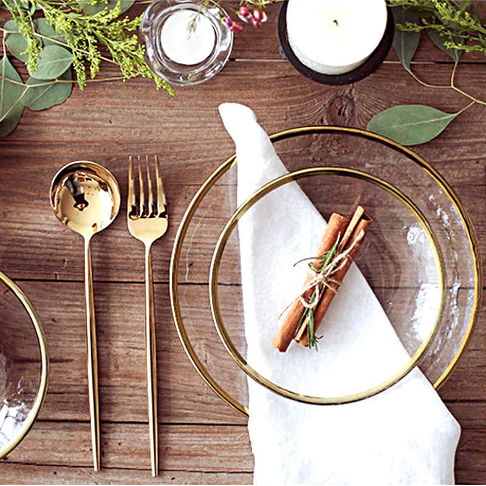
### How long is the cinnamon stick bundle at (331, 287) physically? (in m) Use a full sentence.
The maximum extent of the cinnamon stick bundle at (331, 287) is roughly 0.109 m.

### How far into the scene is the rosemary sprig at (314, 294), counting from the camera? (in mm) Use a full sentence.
Along the camera's viewing axis, the rosemary sprig at (314, 294) is 579 mm out.

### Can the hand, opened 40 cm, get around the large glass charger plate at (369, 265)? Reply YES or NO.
YES

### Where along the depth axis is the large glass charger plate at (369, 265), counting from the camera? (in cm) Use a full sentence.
In this image, the depth of the large glass charger plate at (369, 265) is roughly 59.7 cm.

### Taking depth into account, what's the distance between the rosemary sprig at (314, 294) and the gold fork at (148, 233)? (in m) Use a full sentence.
The real-world distance between the rosemary sprig at (314, 294) and the gold fork at (148, 233) is approximately 0.123 m.

